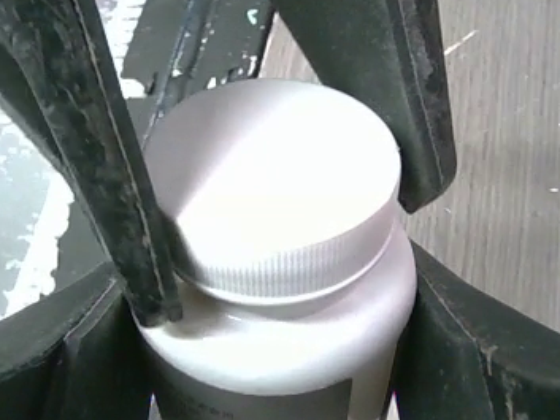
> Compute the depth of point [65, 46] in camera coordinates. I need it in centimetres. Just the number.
7.0
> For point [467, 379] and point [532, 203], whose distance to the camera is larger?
point [532, 203]
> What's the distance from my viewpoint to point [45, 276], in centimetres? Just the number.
38.4
